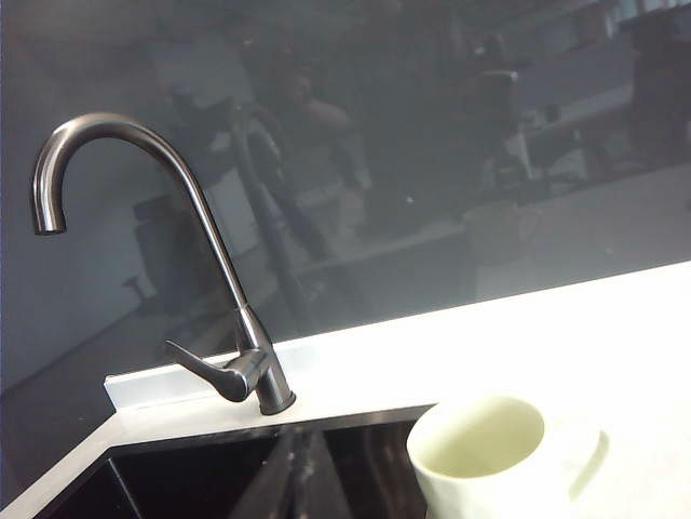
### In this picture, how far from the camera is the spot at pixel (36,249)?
0.768 m.

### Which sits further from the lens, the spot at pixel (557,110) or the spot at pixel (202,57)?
The spot at pixel (202,57).

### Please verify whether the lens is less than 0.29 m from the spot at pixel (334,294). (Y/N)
N.

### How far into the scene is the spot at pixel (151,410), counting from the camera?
0.769 m.

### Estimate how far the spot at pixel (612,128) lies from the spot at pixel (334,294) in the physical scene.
0.374 m.

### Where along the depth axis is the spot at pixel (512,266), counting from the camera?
0.581 m.

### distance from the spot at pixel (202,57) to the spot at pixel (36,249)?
0.420 m.

